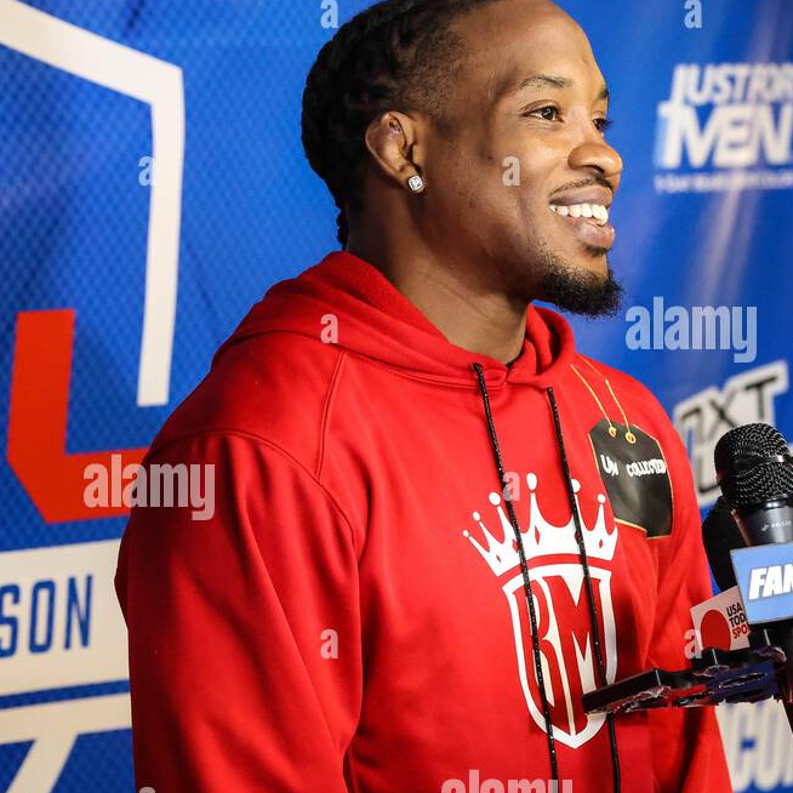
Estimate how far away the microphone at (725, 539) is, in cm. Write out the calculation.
Edge pixels: (713, 505), (734, 585)
Real span across the line of sight ≈ 7.6 cm
Apparent span = √((734 − 713)² + (585 − 505)²) = 83 px
Focal length ≈ 1680 px
Depth = focal length × real span ÷ apparent span = 1680 × 7.6 ÷ 83 = 153.8 cm
